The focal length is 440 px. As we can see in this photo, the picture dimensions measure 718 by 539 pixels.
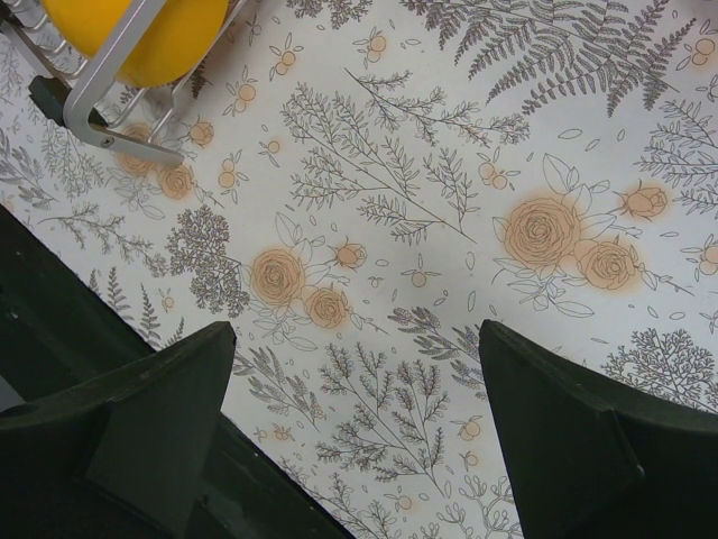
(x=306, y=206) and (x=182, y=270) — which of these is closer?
(x=306, y=206)

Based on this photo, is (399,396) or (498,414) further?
(399,396)

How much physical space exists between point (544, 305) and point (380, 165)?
131 mm

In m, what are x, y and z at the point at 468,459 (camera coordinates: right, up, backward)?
(0.069, -0.116, -0.276)

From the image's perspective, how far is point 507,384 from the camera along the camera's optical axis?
12.0cm

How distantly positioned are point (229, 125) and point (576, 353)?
268mm

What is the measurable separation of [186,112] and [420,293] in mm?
209

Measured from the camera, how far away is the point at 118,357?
34.4cm

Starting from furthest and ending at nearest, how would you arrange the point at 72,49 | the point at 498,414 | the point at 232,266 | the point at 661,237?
the point at 72,49 → the point at 232,266 → the point at 661,237 → the point at 498,414

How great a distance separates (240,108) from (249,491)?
274mm

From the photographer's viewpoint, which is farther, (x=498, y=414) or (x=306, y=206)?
(x=306, y=206)

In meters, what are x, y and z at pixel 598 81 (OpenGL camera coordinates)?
(0.133, 0.107, -0.243)

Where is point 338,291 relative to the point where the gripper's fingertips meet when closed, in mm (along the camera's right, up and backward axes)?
(-13, 8, -142)

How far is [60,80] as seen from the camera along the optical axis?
0.260 meters

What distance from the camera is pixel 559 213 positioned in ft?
0.829

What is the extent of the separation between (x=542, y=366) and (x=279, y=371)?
0.233 meters

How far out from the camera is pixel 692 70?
231 mm

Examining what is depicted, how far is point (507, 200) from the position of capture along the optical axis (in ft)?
0.852

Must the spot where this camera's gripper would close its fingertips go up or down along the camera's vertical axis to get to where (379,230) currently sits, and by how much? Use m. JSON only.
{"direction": "up", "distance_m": 0.047}

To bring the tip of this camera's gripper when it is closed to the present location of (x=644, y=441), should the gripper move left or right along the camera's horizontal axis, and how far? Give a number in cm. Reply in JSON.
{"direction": "right", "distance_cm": 4.2}

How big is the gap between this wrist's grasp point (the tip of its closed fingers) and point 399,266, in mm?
135

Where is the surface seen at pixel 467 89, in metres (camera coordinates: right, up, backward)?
(0.064, 0.110, -0.262)

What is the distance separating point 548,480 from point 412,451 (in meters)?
0.203

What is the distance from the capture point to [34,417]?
6.8 centimetres

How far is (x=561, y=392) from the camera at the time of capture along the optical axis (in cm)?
8.8

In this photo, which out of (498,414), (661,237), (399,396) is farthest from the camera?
(399,396)

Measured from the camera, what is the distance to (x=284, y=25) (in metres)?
0.290
